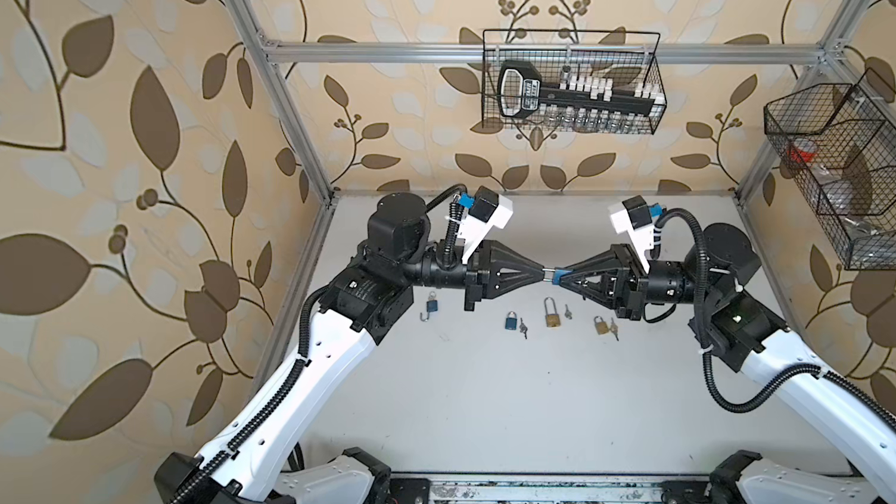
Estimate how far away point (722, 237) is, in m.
0.513
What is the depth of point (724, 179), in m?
1.229
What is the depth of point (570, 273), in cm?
57.2
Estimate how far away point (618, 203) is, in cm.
55.0
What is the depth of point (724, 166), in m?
1.201
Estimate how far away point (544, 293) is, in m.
0.581
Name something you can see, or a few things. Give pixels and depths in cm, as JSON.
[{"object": "large brass padlock", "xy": [553, 319], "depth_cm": 97.8}, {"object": "black socket tool set", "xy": [578, 100], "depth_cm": 84.7}, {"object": "side black wire basket", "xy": [859, 161], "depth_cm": 81.8}, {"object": "back black wire basket", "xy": [561, 81], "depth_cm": 83.3}, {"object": "red item in basket", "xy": [804, 149], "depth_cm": 89.3}]
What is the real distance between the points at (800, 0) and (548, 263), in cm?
77.8
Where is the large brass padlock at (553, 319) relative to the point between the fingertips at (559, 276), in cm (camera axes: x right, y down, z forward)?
3.3, 13.0, 39.4
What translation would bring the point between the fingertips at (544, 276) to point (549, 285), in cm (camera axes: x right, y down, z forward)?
0.7, 1.3, 0.4
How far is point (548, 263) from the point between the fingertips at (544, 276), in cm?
1.8
